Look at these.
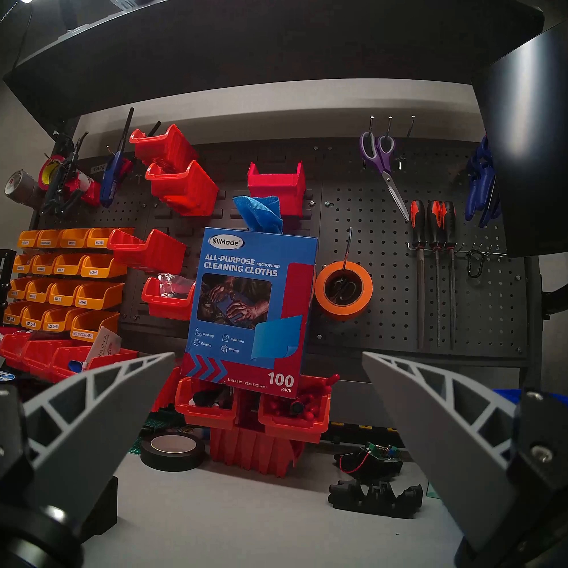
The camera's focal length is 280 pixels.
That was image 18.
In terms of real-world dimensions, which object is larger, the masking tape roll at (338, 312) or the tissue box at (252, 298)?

The tissue box

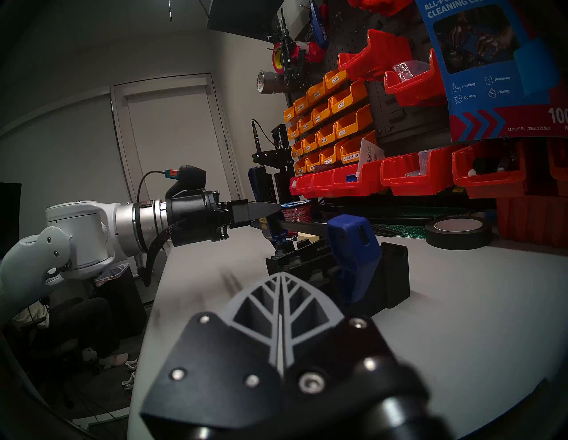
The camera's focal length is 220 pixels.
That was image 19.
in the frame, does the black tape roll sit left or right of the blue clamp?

Right

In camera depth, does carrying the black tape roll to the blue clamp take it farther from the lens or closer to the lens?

Closer

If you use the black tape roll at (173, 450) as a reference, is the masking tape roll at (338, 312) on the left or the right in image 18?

Right

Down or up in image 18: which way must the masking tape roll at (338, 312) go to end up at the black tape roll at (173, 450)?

Down

